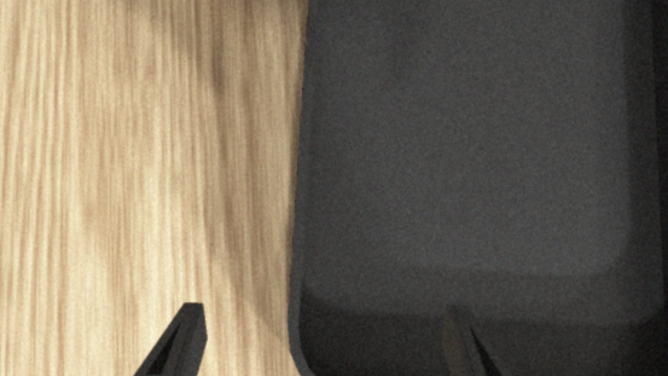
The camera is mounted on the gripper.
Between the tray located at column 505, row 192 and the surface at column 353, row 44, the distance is 3.6 in.
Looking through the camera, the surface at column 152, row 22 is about 8.9 in away.
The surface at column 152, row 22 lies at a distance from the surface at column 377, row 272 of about 5.6 in.
